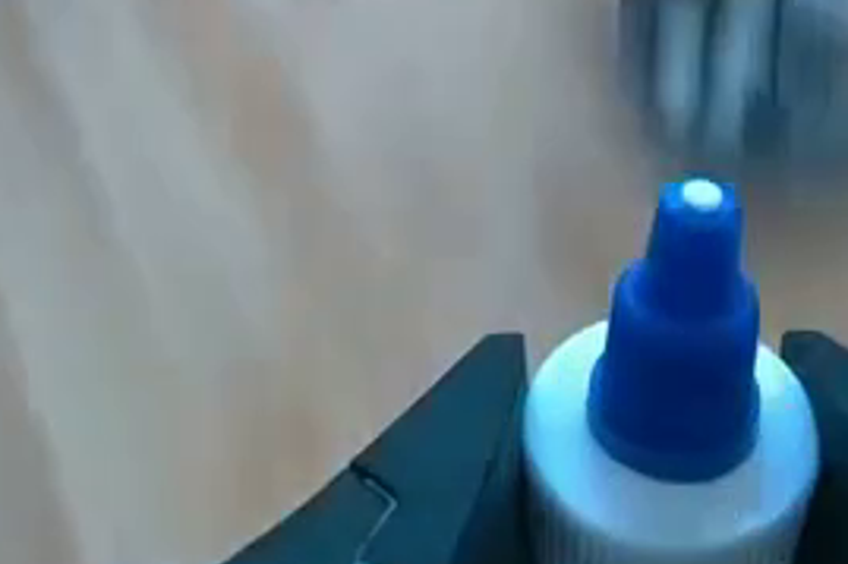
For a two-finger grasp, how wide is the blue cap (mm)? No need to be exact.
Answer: 12
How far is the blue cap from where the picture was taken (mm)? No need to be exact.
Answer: 80
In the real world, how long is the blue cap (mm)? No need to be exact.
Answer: 25
